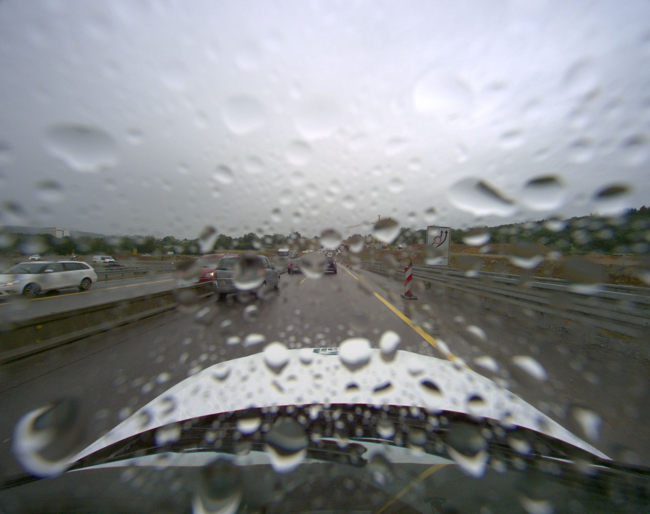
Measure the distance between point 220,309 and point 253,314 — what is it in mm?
1053

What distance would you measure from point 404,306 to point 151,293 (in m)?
8.04

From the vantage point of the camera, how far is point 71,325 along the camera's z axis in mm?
4472

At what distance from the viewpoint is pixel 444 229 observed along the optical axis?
12388 mm

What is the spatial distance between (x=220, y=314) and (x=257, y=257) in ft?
6.90

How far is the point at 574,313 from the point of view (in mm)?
4542

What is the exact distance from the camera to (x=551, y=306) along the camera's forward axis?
505 centimetres

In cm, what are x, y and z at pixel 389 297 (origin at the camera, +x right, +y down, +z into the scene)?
(226, 156, 919)

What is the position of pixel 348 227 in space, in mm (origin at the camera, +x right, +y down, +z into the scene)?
(3143, -4664, 41087)

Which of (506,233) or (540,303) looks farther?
(506,233)

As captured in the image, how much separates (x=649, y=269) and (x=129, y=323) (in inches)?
717

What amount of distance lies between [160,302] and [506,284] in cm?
942

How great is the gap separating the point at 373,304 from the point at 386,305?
0.47 metres

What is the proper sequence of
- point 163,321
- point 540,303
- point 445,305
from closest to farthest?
point 540,303, point 163,321, point 445,305

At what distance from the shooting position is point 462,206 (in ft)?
39.2

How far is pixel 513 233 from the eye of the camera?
36.7 ft

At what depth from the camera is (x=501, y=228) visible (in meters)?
11.3

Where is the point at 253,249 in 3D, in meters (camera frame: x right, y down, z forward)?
(-2.53, -0.20, 8.09)

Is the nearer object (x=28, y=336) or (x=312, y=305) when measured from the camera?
(x=28, y=336)

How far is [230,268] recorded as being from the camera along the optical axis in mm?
8031

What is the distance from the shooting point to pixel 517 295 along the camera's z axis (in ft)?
19.4

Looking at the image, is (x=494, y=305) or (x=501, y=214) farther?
(x=501, y=214)

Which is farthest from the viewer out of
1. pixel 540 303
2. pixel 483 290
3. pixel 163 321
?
pixel 483 290
